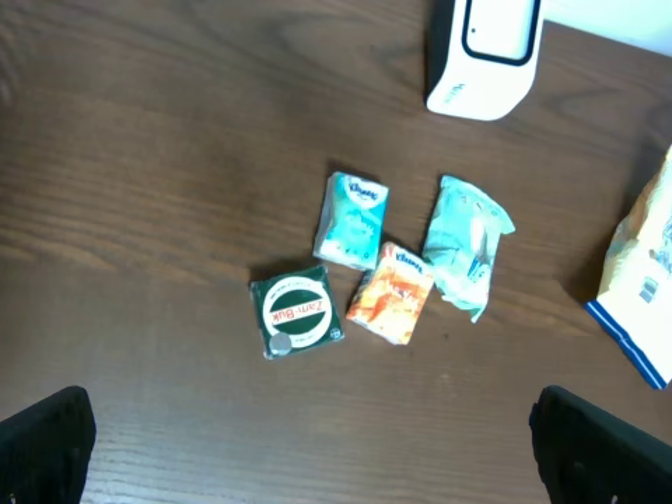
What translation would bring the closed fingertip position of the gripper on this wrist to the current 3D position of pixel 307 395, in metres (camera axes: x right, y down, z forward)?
(-0.018, 0.085, 0.280)

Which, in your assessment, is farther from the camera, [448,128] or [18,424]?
[448,128]

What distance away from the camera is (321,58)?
1.443 ft

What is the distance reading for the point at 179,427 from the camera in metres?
0.343

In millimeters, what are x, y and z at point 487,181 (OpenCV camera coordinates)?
(151, -71, 465)

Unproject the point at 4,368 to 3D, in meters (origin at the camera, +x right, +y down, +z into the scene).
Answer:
(-0.244, 0.086, 0.317)

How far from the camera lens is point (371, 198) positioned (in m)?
0.392

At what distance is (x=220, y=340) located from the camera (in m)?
0.364

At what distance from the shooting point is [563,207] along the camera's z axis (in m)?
0.484

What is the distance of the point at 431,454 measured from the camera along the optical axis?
0.394 meters

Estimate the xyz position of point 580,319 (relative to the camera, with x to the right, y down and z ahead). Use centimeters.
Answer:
(24.1, 6.7, 46.3)

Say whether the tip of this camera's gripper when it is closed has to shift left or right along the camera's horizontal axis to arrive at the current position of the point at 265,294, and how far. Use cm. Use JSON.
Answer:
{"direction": "left", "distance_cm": 5.0}

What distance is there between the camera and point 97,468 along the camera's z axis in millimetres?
322

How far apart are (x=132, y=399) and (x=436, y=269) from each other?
0.866ft

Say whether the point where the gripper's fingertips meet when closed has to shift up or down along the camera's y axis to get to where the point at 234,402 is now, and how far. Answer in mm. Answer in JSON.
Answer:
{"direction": "down", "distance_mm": 86}

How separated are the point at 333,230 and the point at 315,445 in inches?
6.94

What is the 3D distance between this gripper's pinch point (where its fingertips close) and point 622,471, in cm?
5.5

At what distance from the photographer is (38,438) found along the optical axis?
0.078 m

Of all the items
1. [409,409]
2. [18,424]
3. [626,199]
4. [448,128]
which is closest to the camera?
[18,424]

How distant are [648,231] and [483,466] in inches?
10.70

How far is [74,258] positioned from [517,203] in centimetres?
41.1

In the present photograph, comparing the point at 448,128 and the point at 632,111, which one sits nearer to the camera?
the point at 448,128

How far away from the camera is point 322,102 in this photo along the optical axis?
431mm

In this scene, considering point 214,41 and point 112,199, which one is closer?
point 112,199

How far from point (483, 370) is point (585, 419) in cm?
36.5

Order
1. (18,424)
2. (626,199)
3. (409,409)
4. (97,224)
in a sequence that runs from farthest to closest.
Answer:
(626,199), (409,409), (97,224), (18,424)

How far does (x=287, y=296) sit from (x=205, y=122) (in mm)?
172
